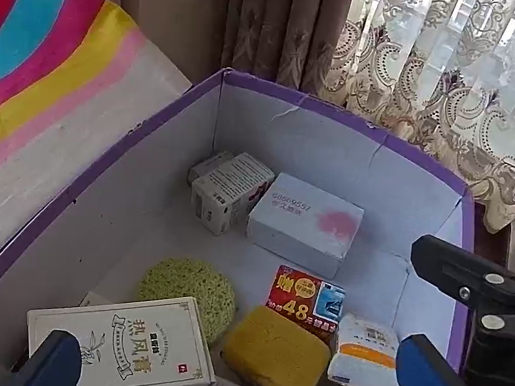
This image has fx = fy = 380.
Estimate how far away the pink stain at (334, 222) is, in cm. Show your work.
Physical size ≈ 3.8 cm
Edges: (318, 215), (356, 231)
Apparent size = √((356 − 318)² + (231 − 215)²) = 41 px
Distance = focal length × physical size ÷ apparent size = 380 × 3.8 ÷ 41 = 35.2 cm
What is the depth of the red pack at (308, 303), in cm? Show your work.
Physical size ≈ 5.7 cm
Edges: (271, 286), (338, 317)
Apparent size = √((338 − 271)² + (317 − 286)²) = 74 px
Distance = focal length × physical size ÷ apparent size = 380 × 5.7 ÷ 74 = 29.3 cm
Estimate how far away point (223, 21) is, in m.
0.939
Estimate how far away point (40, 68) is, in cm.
30.6
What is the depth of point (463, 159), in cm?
93.9
